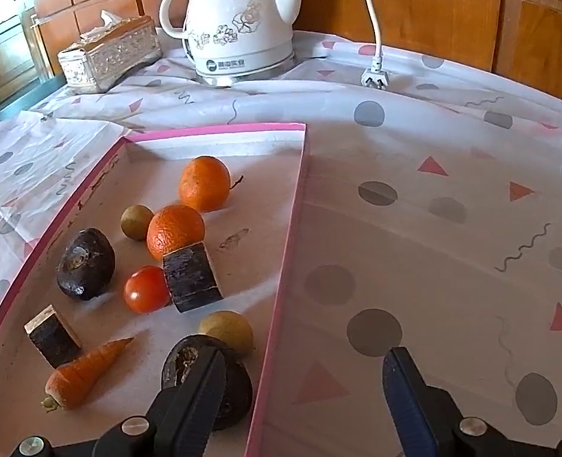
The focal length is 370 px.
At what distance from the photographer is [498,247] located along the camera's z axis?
0.230 metres

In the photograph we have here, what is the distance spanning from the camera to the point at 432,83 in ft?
1.395

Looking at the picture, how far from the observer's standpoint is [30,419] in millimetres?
161

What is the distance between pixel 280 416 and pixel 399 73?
0.453 meters

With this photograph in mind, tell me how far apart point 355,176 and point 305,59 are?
31.6 centimetres

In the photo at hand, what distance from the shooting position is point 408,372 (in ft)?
0.304

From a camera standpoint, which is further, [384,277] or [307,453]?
[384,277]

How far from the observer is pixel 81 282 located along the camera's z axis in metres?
0.209

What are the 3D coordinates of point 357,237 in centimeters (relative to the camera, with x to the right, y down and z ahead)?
(5.1, 0.6, 24.3)

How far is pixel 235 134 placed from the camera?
1.042 ft

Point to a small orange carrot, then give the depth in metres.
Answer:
(87, 372), 0.172 metres

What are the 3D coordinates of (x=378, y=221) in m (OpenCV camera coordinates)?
(0.068, -0.006, 0.253)

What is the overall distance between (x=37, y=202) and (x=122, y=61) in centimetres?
36.7

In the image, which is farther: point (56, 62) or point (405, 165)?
point (56, 62)

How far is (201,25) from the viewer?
0.429 m

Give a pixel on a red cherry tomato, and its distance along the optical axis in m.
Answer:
(147, 289), 0.198 m

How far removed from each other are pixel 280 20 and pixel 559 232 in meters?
0.412

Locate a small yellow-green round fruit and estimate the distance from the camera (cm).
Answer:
(138, 221), 25.0 cm

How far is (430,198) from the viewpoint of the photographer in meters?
0.268

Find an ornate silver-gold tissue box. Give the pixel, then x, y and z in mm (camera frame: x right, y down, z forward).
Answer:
(111, 56), at (-303, -309, 555)

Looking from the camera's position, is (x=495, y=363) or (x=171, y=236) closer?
(x=495, y=363)
